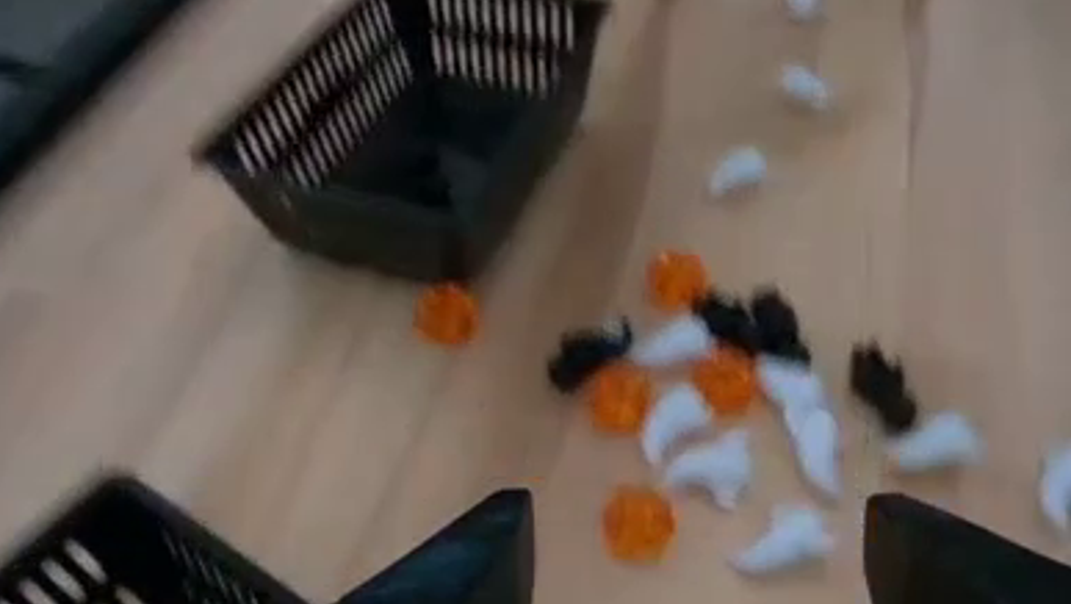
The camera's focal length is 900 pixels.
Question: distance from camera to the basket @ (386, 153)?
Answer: 16.1 in

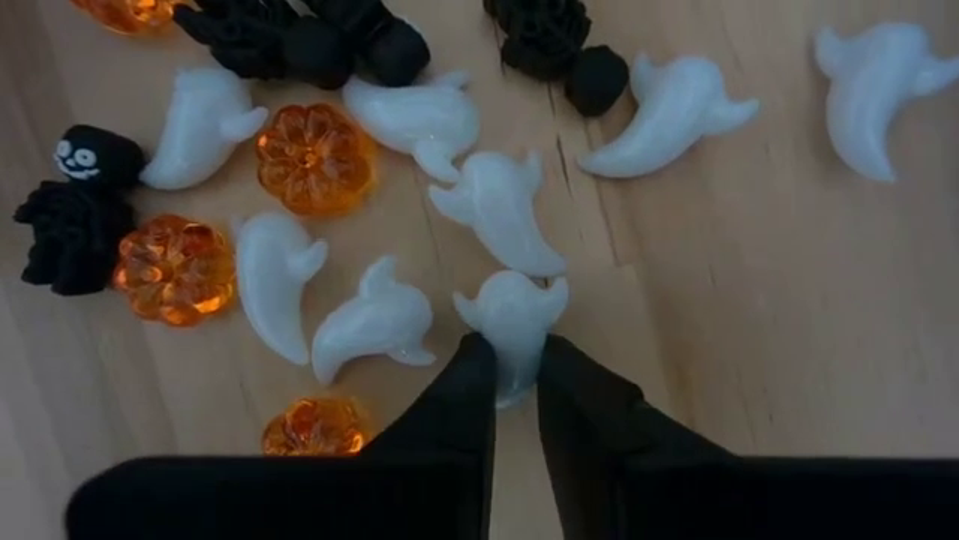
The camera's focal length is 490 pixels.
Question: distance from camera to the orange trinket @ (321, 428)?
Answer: 4.2 in

